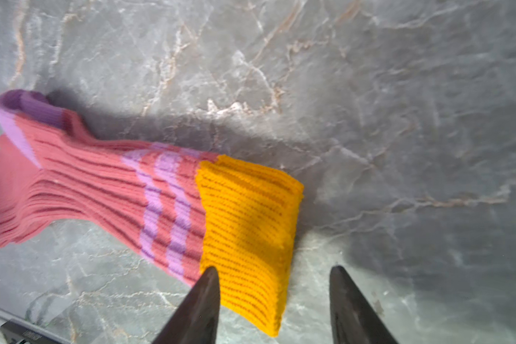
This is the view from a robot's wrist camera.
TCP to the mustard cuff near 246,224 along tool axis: 0.017 m
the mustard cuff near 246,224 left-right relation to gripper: left
